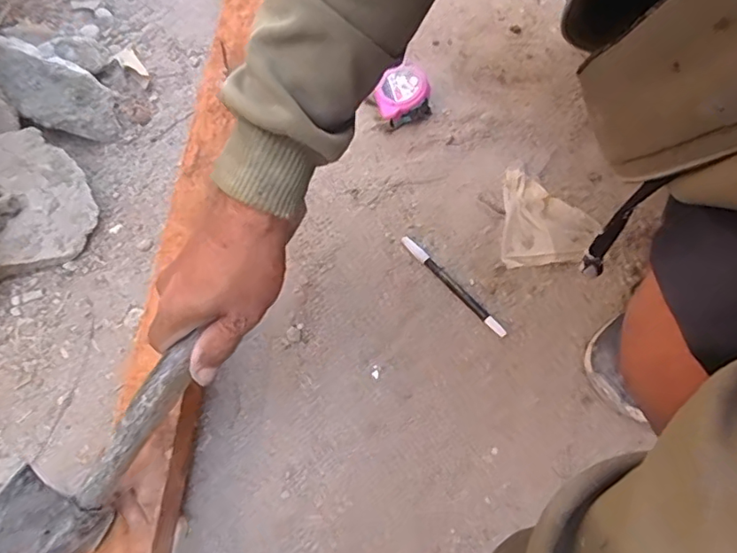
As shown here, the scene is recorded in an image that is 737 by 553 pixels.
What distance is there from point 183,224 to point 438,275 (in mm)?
257

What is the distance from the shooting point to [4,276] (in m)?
0.580

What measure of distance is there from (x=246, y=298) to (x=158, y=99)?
1.396 feet

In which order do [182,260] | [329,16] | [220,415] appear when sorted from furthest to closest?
[220,415], [182,260], [329,16]

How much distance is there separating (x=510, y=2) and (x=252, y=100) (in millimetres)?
565

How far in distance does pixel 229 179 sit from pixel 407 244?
0.851 ft

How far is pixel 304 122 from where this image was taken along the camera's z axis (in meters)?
0.342

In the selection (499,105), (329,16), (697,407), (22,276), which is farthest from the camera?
(499,105)

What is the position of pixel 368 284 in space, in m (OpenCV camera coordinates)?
(0.000, 0.009, 0.572)

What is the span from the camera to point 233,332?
388mm

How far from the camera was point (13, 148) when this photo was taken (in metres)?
0.612

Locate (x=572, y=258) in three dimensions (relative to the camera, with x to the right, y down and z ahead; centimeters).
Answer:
(21.2, -1.9, 56.8)

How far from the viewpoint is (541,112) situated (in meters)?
0.670

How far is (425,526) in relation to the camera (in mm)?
461

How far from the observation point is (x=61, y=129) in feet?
2.145

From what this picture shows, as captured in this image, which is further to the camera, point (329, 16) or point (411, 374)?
point (411, 374)

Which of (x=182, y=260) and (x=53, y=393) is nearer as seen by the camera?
(x=182, y=260)

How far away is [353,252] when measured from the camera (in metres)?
0.589

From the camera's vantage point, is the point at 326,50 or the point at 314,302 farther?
the point at 314,302

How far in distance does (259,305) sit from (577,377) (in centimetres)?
32.1

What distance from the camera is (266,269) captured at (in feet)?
1.250

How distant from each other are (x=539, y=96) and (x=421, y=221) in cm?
23.7

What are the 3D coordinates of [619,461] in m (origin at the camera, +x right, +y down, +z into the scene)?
(0.081, 0.060, 0.176)
